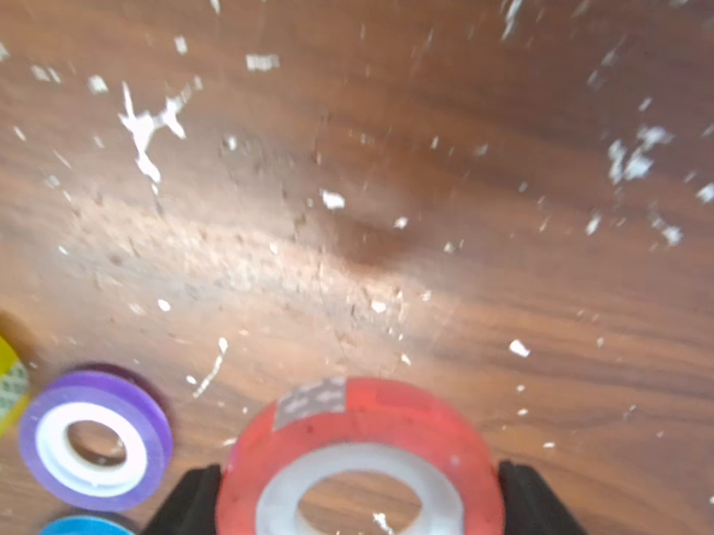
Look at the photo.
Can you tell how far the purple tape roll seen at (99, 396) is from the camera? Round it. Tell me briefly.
The distance from the camera to the purple tape roll seen at (99, 396) is 17 cm.

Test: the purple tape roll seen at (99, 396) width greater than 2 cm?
yes

